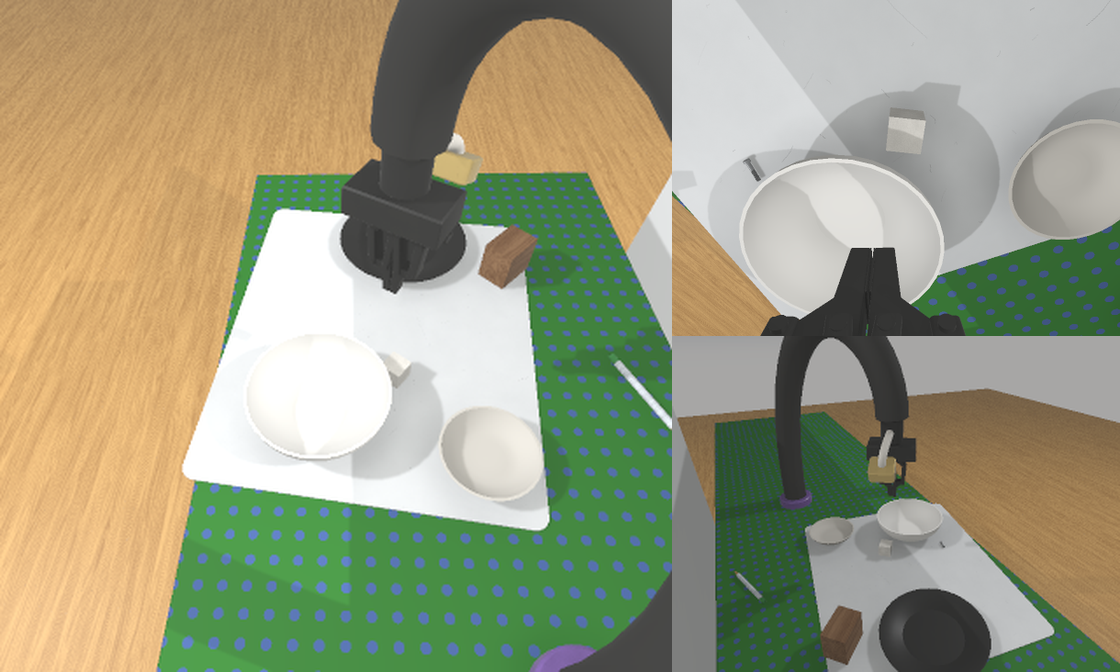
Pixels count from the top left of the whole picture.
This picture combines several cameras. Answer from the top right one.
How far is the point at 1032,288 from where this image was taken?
12.89 inches

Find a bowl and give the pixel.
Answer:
(834,219)

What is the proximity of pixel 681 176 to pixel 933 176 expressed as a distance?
228 millimetres

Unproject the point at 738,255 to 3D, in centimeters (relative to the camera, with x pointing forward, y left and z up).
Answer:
(31.1, 16.3, -9.1)

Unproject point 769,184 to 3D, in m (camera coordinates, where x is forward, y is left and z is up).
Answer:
(0.230, 0.097, -0.012)

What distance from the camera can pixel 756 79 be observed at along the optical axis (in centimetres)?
23.3

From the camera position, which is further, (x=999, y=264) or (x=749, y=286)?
(x=749, y=286)

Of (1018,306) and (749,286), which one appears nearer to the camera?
(1018,306)

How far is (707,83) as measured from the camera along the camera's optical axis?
0.23m

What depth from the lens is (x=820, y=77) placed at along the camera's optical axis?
23.1cm

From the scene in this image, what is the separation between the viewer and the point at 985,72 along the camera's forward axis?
0.23 metres

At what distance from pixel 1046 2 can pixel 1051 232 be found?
7.25 inches

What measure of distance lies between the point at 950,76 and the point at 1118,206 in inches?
7.11

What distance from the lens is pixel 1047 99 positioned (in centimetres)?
23.7

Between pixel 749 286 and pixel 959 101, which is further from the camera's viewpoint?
pixel 749 286

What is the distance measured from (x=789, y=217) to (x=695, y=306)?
148.7 cm

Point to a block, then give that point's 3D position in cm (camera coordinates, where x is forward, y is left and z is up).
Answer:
[905, 131], at (22.1, -0.7, 2.8)

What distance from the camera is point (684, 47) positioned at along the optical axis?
22.3cm

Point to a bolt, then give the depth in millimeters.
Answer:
[752,169], 262 millimeters

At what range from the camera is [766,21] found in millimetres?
215
